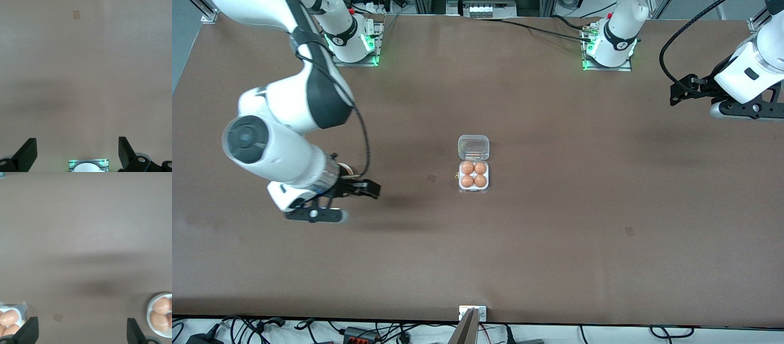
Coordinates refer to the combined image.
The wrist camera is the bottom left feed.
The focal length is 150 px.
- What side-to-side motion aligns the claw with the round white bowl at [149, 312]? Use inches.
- Roughly 6.2 in to the right.
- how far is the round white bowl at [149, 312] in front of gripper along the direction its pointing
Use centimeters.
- About 22.4 cm along the axis.
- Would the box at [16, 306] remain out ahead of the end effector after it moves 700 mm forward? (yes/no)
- no
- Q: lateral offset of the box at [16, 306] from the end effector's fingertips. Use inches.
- 8.7 in to the left, approximately.
